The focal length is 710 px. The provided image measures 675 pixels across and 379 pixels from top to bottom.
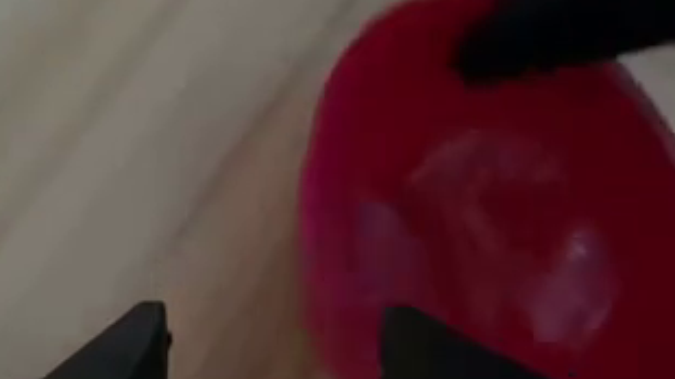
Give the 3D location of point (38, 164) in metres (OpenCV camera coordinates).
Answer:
(-0.072, -0.006, 0.162)

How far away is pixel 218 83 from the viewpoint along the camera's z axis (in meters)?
0.19

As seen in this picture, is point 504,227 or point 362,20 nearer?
point 504,227

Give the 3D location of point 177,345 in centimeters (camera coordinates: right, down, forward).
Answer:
(-3.9, 3.7, 16.5)

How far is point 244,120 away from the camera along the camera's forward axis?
18.9 cm

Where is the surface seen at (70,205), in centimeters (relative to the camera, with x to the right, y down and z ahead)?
(-6.4, 0.4, 16.3)

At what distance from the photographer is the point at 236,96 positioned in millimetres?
190

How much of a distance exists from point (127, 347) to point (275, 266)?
9.9cm

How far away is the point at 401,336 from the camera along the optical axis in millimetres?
99

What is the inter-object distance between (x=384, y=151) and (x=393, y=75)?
18mm

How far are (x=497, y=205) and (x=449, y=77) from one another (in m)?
0.03

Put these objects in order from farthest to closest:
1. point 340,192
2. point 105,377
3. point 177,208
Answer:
point 177,208, point 340,192, point 105,377

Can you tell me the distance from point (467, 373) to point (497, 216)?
0.328ft

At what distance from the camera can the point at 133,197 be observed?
0.559ft

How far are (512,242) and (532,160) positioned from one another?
0.072ft

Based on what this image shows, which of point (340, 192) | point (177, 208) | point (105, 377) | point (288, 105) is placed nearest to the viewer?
point (105, 377)

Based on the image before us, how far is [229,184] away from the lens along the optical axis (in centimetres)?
18.2

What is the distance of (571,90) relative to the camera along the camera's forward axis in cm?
18.4

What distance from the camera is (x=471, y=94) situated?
0.18m

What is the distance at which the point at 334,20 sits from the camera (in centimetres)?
21.0

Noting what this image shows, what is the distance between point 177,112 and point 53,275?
53 millimetres

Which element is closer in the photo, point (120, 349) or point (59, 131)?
point (120, 349)
